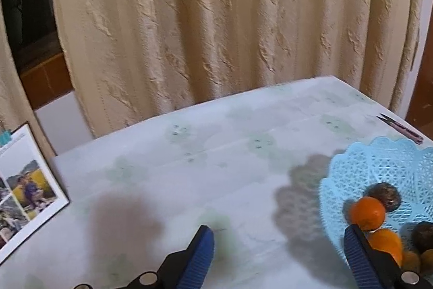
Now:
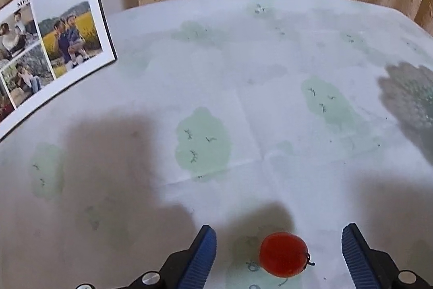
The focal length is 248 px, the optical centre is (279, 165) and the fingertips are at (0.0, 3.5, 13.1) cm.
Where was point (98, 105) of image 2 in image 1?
[61, 246]
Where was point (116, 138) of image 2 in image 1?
[75, 275]
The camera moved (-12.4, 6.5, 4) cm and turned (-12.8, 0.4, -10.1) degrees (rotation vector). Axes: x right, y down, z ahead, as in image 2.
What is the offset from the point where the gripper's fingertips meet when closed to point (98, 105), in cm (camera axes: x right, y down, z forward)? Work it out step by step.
In image 1: (61, 246)
Lens distortion: too large to triangulate
Depth ~ 19.2 cm
Right of the camera ~ -17.8 cm
Down from the camera ~ -5.9 cm
Offset = (right, down, depth) - fingertips = (-17.8, -5.9, 19.2) - (0.0, 3.5, 13.1) = (-17.8, -9.4, 6.1) cm
Between the fingers? no
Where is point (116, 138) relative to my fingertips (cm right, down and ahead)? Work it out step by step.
In image 1: (75, 275)
Lens distortion: too large to triangulate
Depth ~ 17.5 cm
Right of the camera ~ -13.7 cm
Down from the camera ~ -2.2 cm
Offset = (right, down, depth) - fingertips = (-13.7, -2.2, 17.5) - (0.0, 3.5, 13.1) = (-13.7, -5.7, 4.4) cm
Between the fingers? no
